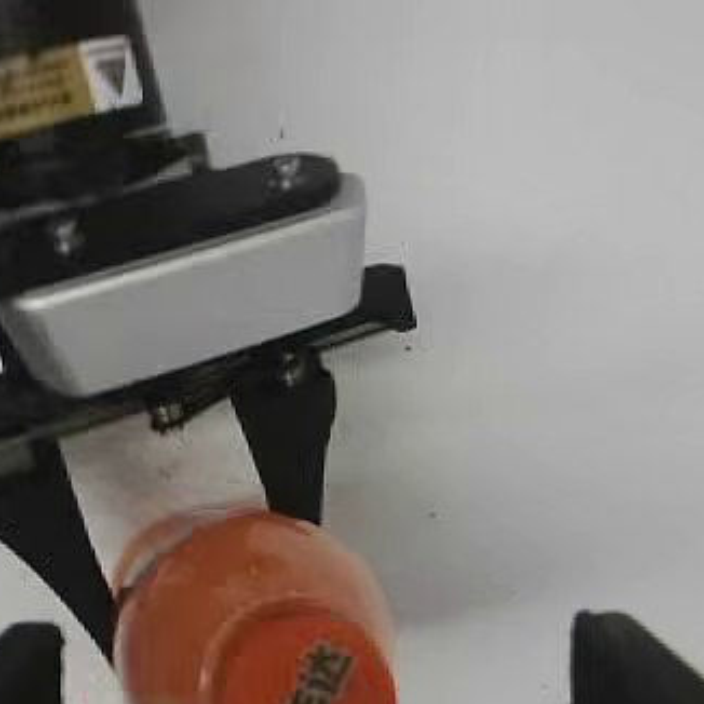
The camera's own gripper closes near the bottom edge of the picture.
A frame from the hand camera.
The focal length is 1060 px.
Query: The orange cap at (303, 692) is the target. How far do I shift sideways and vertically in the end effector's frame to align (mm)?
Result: It's 3 mm left and 28 mm down in the gripper's frame.
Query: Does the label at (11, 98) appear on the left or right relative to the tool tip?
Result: Easy: left.
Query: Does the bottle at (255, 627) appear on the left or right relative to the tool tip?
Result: Easy: left.
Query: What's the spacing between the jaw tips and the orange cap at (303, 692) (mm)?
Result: 49 mm.
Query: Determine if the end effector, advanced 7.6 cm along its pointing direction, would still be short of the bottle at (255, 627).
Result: No.
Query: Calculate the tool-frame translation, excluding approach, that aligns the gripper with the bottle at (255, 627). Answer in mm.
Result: The alignment correction needed for the bottle at (255, 627) in the tool frame is 11 mm left and 23 mm down.
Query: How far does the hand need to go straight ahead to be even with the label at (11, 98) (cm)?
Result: About 16.0 cm.
